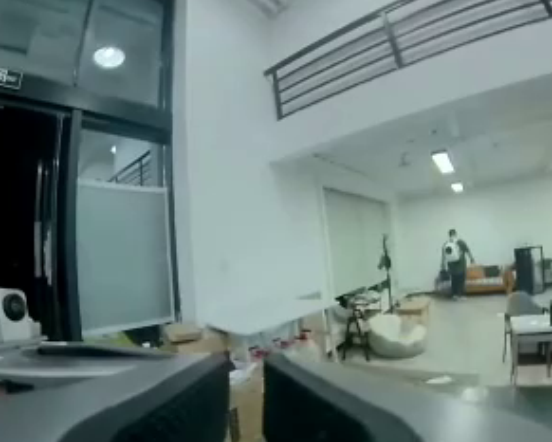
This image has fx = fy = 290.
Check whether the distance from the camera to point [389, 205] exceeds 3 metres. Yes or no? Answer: Yes
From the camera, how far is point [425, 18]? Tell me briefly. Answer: 2.41 metres or so.
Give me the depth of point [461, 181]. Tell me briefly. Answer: Roughly 5.75 metres.
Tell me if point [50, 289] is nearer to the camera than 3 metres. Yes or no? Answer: Yes
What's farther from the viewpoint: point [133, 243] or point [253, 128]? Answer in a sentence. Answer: Point [253, 128], it's more distant.
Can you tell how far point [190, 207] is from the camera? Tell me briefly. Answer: Looks like 2.49 metres.
